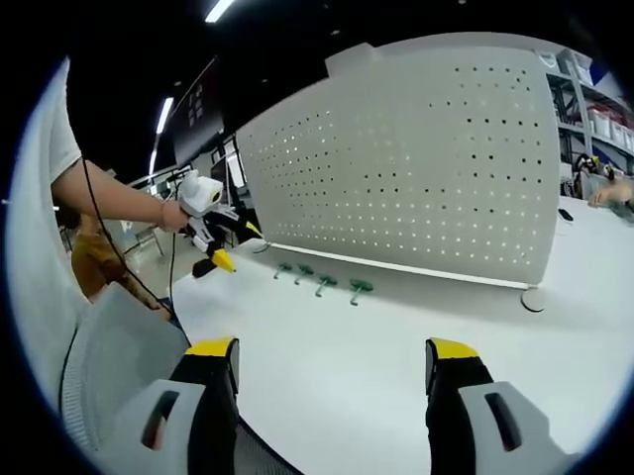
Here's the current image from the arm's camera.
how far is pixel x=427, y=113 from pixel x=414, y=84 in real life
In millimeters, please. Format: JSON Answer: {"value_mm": 48}
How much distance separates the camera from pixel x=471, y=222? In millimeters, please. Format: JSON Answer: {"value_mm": 261}
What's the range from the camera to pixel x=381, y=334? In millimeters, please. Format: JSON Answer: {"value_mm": 253}
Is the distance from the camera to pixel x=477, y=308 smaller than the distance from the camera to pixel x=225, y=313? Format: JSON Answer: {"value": true}
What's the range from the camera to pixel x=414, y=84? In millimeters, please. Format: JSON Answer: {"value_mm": 217}
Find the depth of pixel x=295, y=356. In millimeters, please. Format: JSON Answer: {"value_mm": 246}
